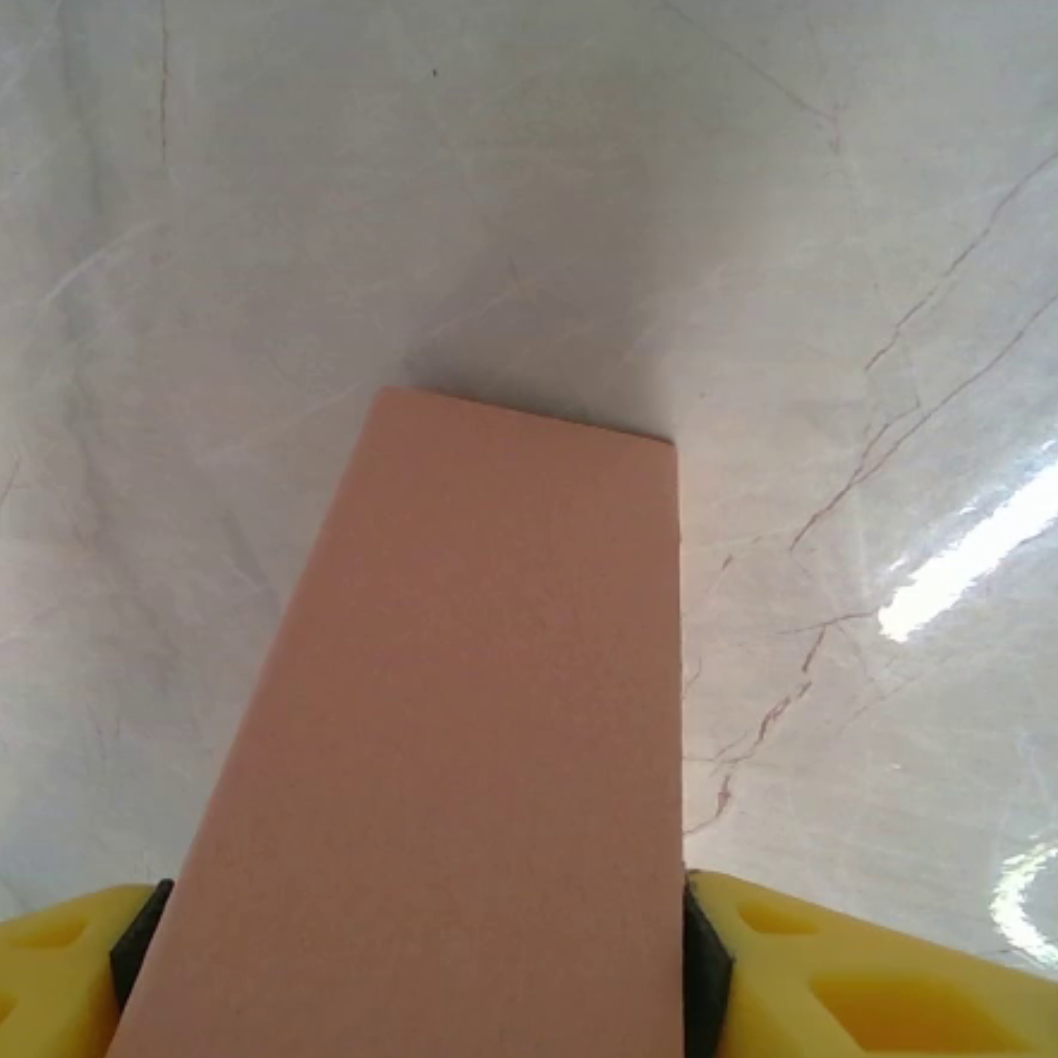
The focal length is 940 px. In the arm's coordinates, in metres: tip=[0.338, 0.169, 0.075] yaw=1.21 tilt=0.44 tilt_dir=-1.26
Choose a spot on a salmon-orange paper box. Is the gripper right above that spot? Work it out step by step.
Salmon-orange paper box: pixel (463, 709)
Where the gripper would land: (557, 527)
Error right in the picture: about 0.001 m
Error up in the picture: about 0.019 m, ignoring height (the point only appears below the landing spot because of the viewpoint)
Picture right, in the arm's axes = (cos(yaw), sin(yaw)) = (cos(1.21), sin(1.21)) = (0.353, 0.936)
Picture up, in the arm's axes = (-sin(yaw), cos(yaw)) = (-0.936, 0.353)
Move = error right * picture right + error up * picture up = 0.001 * (0.353, 0.936) + 0.019 * (-0.936, 0.353) = (-0.017, 0.008) m
Goal = tip + move = (0.338, 0.169) + (-0.017, 0.008) = (0.321, 0.177) m
Length of the move = sqrt((-0.017)^2 + 0.008^2) = 0.019 m
Lined up (within 0.02 m)? 0.019 < 0.02, so yes
